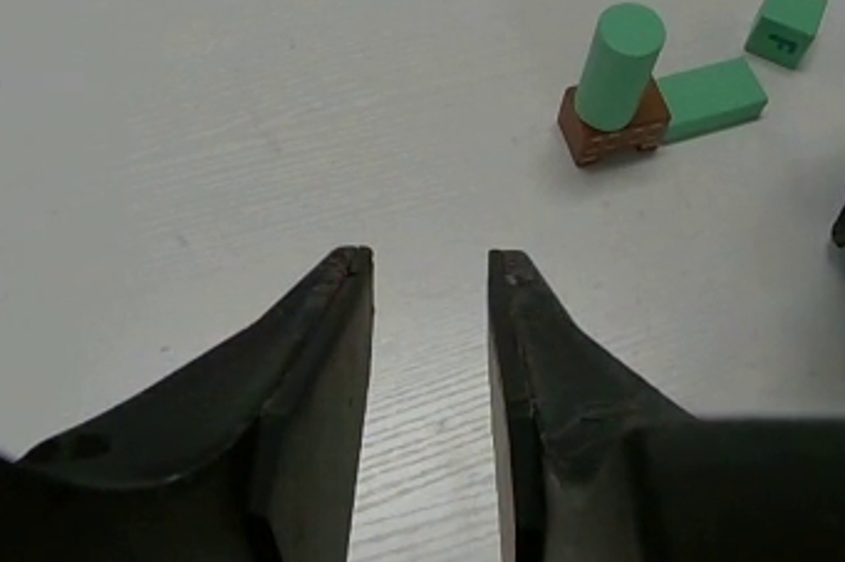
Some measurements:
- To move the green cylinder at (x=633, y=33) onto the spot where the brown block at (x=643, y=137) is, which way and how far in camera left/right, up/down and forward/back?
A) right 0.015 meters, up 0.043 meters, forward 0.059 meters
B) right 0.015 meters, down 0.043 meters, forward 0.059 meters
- B) right 0.015 meters, down 0.043 meters, forward 0.059 meters
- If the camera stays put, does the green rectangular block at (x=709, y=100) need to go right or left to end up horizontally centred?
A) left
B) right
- A) left
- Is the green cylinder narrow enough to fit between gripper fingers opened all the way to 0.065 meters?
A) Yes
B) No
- A) Yes
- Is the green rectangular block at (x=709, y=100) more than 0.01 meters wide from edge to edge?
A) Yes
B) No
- A) Yes
